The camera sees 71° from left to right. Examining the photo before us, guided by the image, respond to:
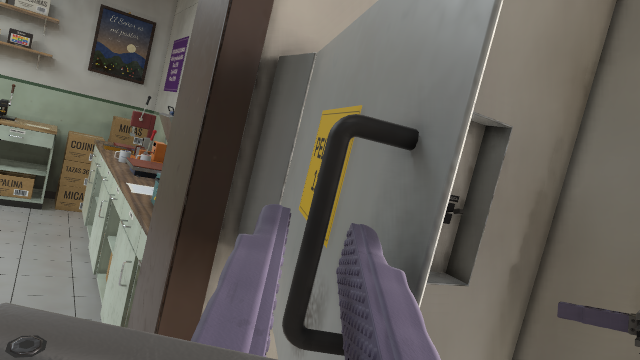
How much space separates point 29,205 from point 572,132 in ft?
16.85

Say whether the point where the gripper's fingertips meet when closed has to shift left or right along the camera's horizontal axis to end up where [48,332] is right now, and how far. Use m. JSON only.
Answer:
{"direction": "left", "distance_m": 0.037}

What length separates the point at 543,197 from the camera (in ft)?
3.49

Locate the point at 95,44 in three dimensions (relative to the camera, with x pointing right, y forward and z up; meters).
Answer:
(-2.593, 5.152, 1.565)

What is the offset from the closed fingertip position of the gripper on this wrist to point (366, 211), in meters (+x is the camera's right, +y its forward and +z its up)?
(0.028, 0.059, 0.008)

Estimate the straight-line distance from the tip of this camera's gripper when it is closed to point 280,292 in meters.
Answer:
0.27

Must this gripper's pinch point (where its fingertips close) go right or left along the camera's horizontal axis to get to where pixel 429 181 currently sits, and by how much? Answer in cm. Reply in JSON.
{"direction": "right", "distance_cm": 4.6}

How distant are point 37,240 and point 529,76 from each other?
4136mm

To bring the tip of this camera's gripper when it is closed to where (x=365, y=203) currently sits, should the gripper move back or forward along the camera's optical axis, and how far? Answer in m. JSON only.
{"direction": "forward", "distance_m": 0.064}

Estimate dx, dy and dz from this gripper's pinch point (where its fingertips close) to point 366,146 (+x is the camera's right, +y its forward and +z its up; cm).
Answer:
(3.1, 8.6, 4.6)

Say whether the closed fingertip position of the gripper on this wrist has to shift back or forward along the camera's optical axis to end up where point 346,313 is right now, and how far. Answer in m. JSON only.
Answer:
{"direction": "back", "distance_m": 0.037}

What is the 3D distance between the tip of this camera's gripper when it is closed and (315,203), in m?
0.02

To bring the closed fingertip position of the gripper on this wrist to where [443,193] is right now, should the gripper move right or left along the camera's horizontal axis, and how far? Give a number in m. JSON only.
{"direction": "right", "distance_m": 0.048}

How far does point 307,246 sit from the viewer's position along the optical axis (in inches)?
7.68

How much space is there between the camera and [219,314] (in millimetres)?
98

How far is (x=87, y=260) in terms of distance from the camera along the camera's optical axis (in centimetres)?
366.6

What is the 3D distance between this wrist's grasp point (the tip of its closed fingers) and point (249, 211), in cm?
48.7

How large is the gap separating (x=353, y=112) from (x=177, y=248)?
413mm

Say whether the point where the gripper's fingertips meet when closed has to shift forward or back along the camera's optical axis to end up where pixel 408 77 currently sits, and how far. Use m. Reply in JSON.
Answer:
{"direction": "forward", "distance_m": 0.043}

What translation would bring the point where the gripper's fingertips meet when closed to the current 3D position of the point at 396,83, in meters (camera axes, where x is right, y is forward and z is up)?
(0.044, 0.058, 0.078)
